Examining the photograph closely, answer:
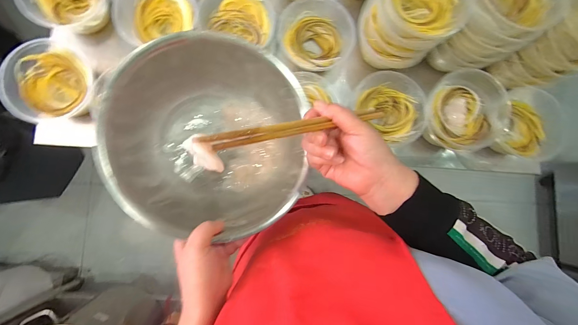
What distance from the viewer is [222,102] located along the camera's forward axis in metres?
0.463

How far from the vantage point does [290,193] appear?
15.51 inches

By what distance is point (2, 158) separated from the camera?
3.066ft

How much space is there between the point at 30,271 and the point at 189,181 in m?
1.401

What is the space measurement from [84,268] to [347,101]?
4.974 feet

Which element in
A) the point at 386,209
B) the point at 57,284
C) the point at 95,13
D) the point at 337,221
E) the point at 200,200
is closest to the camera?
the point at 386,209

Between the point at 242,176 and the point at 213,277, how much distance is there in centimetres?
18.2

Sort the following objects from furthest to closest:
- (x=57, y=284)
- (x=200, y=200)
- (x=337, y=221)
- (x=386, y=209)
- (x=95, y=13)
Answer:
1. (x=57, y=284)
2. (x=95, y=13)
3. (x=200, y=200)
4. (x=337, y=221)
5. (x=386, y=209)

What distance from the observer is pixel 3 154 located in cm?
92.7

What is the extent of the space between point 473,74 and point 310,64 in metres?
0.389

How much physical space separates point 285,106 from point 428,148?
44.5 cm

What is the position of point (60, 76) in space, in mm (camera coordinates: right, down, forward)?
(-512, -192, 585)

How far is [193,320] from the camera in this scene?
0.980ft

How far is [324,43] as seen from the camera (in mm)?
634

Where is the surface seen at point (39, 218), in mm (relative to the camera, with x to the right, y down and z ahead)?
(-1305, 294, 1369)

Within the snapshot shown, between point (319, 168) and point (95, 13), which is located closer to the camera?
point (319, 168)

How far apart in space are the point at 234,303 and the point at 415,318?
0.185 m

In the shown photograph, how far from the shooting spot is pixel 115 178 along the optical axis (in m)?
0.309

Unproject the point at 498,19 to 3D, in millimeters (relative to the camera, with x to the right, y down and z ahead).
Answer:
(377, -257, 471)

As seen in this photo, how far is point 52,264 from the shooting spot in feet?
4.289

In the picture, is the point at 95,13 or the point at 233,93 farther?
the point at 95,13

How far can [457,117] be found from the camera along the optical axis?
0.613 m

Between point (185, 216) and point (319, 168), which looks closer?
point (319, 168)
